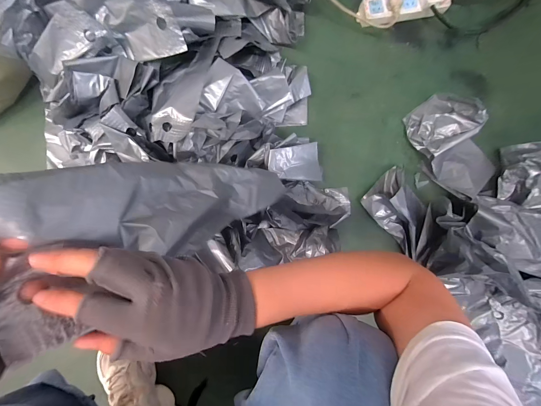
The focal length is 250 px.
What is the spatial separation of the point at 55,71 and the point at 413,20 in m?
0.809

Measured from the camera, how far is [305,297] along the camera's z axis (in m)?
0.263

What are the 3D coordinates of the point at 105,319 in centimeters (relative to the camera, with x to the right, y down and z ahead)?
(-11.6, 8.1, 17.4)

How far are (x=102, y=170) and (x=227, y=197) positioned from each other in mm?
176

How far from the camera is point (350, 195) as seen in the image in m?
0.628

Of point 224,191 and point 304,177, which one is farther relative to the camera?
point 304,177

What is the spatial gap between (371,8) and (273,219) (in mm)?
554

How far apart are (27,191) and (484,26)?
3.132ft

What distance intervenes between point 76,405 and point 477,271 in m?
0.758

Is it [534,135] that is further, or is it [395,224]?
[534,135]

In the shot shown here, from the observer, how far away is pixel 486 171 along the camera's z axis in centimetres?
61.1

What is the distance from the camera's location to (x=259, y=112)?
0.560 metres

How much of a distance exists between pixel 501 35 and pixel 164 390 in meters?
1.206

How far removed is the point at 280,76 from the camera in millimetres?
517

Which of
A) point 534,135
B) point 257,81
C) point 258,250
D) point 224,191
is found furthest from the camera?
point 534,135

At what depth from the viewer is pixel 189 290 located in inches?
7.88

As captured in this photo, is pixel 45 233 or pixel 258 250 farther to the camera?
pixel 258 250

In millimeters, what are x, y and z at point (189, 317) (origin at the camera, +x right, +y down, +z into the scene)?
(-64, 90, 197)

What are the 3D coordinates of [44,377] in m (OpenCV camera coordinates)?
(-0.379, 0.294, 0.418)

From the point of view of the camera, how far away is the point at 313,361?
214 mm

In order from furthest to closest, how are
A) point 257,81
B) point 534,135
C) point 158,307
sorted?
point 534,135
point 257,81
point 158,307

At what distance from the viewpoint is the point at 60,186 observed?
8.17 inches

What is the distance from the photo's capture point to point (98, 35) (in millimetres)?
443
